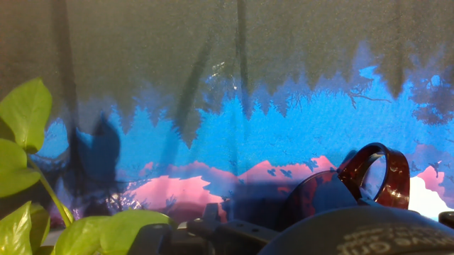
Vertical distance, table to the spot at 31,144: 18.2 centimeters
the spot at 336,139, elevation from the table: 0.0 centimeters
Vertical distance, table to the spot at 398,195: 13.5 centimeters
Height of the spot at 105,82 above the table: 0.0 centimeters
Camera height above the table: 42.3 centimeters
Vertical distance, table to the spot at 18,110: 17.8 centimeters
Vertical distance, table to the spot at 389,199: 13.6 centimeters
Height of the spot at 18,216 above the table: 17.8 centimeters
